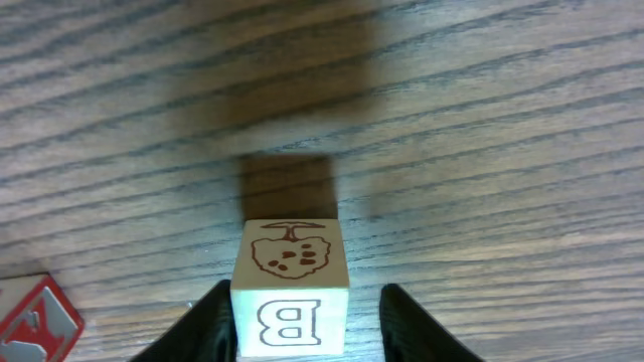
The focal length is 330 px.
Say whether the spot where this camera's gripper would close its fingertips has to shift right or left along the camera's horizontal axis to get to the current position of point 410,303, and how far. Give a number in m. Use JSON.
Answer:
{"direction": "right", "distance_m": 0.022}

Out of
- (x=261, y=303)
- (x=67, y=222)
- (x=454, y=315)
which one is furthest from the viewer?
(x=454, y=315)

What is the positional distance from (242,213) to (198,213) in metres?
0.014

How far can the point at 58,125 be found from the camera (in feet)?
0.295

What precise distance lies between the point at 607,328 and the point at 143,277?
196mm

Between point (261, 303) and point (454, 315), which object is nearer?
point (261, 303)

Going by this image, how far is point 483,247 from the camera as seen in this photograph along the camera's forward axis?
118mm

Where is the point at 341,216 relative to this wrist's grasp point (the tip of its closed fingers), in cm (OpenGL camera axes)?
(0.8, 2.3, -1.4)

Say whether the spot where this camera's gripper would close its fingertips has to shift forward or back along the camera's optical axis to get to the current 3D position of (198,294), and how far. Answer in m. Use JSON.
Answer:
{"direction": "forward", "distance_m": 0.028}

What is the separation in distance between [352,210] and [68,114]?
0.087m

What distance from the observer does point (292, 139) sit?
0.313 ft

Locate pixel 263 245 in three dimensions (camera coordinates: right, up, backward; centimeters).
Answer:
(-1.6, -1.9, -9.4)

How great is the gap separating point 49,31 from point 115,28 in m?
0.016

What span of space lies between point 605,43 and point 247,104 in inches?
3.86

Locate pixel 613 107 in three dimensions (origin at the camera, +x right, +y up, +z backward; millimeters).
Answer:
(87, 21, -95)

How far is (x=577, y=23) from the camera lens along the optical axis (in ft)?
0.276

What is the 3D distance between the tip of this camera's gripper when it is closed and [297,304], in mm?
14

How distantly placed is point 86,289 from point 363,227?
104 millimetres

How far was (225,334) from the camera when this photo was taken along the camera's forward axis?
8.1 centimetres

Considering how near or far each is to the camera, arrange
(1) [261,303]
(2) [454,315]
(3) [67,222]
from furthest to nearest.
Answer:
(2) [454,315]
(3) [67,222]
(1) [261,303]

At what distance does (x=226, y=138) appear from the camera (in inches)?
3.71

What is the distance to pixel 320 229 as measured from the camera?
10.2cm

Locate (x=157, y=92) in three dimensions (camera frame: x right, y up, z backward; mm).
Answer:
(-43, 24, -87)

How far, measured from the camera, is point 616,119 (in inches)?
3.82

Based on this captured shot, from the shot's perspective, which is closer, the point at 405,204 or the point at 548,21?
the point at 548,21

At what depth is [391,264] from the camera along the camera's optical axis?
120mm
